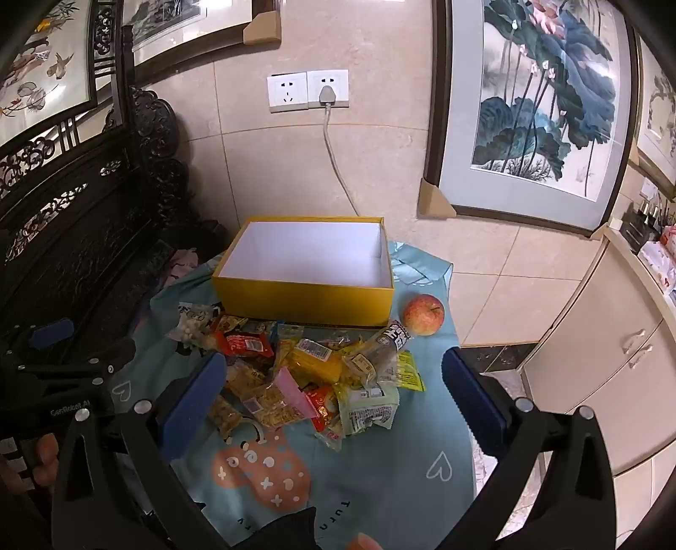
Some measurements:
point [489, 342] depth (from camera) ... 97.0 centimetres
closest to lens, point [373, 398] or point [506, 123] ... point [373, 398]
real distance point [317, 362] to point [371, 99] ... 50.6 centimetres
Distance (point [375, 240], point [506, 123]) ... 42.7 centimetres
